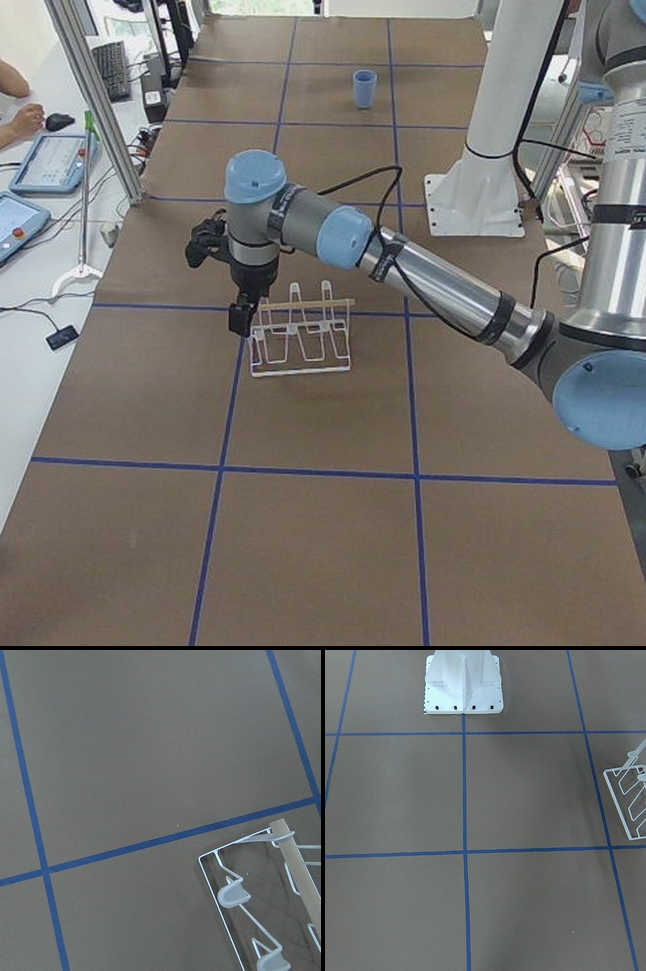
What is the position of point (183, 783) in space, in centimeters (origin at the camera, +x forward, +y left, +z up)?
(45.4, -3.3, 4.0)

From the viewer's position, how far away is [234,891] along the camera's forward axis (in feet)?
0.914

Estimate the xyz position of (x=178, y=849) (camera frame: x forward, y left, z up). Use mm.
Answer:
(443, -25, -56)

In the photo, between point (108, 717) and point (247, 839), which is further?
point (108, 717)

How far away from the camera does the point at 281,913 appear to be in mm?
425

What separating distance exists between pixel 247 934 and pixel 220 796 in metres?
0.196

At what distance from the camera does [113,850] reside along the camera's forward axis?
1.471 ft

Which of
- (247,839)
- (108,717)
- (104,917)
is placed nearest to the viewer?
(247,839)

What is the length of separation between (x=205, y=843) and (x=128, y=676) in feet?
0.912

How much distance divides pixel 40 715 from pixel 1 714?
6.1 centimetres

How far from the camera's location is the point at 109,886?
44.3 centimetres

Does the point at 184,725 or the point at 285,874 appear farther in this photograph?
the point at 184,725

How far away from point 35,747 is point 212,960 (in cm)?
40.0

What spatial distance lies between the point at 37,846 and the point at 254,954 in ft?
1.121

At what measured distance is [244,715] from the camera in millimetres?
460

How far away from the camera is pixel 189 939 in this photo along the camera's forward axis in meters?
0.428

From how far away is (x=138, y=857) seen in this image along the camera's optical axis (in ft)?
1.461

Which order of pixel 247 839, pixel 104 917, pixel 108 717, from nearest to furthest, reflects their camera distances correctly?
pixel 247 839 → pixel 104 917 → pixel 108 717

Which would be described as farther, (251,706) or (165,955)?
(251,706)

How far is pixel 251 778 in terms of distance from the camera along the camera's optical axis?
44.9 centimetres

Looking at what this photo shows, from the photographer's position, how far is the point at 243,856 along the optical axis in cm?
43.6

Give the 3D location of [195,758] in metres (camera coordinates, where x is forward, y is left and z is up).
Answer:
(0.457, -0.052, 0.076)

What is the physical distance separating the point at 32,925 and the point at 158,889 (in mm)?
187
